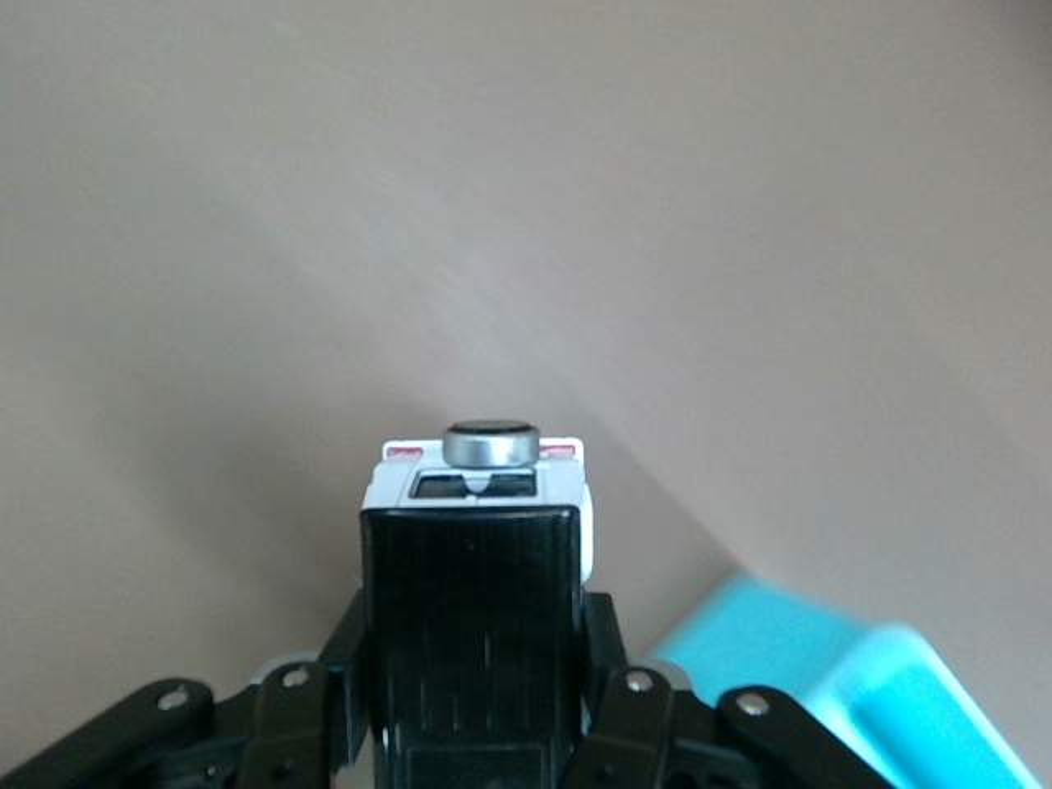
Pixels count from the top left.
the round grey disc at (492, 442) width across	1.1 cm.
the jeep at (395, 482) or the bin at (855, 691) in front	The jeep.
